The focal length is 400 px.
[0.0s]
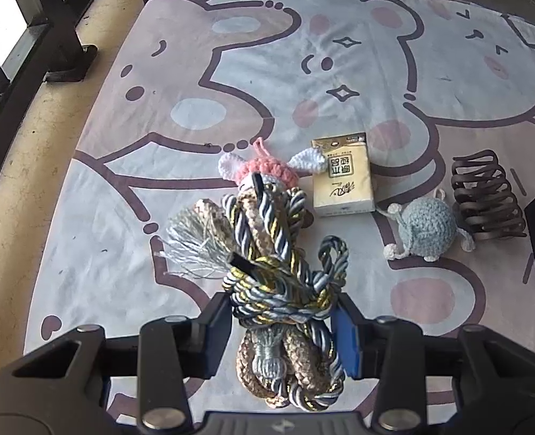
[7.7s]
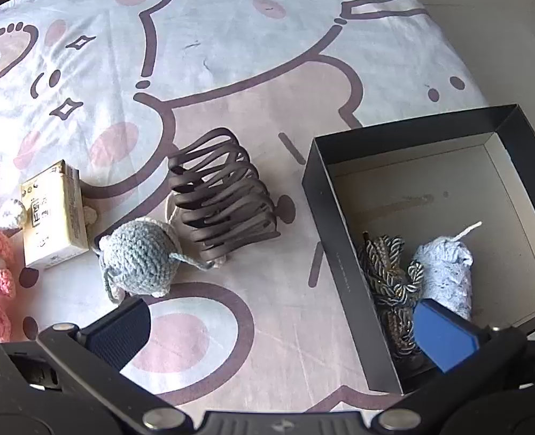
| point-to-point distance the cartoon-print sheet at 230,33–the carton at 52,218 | 26.5 centimetres |
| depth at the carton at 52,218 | 27.6 centimetres |
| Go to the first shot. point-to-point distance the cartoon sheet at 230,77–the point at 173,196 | 17.2 centimetres |
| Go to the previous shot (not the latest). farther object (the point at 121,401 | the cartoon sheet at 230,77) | The cartoon sheet at 230,77 |
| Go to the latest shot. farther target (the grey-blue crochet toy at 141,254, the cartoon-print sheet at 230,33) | The cartoon-print sheet |
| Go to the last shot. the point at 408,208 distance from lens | 32.3 centimetres |
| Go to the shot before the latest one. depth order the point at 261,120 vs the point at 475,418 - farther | The point at 261,120 |
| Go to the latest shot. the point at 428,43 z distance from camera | 41.0 centimetres |
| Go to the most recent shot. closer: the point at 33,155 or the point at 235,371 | The point at 235,371 |
